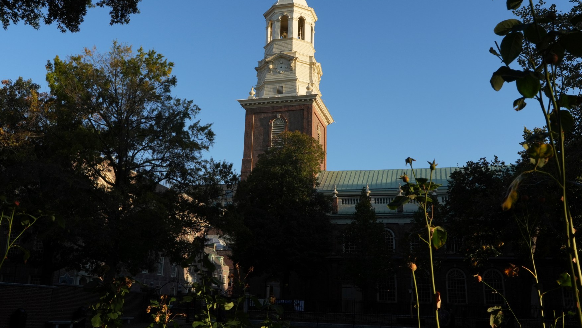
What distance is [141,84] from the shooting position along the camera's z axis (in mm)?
27420

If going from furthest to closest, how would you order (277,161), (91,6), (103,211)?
(277,161) > (103,211) > (91,6)

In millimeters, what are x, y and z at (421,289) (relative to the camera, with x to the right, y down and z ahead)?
(11479, 11056, 50692)

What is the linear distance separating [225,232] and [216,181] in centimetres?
255

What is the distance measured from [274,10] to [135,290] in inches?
1455

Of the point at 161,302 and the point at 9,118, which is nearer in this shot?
the point at 161,302

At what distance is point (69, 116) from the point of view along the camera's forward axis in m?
25.9

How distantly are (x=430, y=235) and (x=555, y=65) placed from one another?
2.91 feet

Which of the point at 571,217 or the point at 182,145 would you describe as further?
the point at 182,145

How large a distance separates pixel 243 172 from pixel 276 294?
42.4 feet

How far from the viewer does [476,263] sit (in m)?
31.7

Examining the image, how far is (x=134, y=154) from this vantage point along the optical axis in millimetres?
27373

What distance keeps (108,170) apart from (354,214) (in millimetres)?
27711

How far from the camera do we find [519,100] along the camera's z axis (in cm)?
192

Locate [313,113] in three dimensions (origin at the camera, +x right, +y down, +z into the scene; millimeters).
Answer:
(2236, -5049, 56689)

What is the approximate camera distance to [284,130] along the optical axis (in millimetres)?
55144

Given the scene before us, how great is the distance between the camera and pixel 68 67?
1140 inches

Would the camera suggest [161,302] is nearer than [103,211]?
Yes

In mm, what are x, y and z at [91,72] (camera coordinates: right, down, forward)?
(-9731, -4429, 27214)

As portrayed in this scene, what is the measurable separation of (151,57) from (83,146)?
603cm

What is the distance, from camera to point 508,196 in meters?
1.68

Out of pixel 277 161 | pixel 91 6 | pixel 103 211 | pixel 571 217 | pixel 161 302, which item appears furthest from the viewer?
pixel 277 161

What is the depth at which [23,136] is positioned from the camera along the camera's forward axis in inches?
963
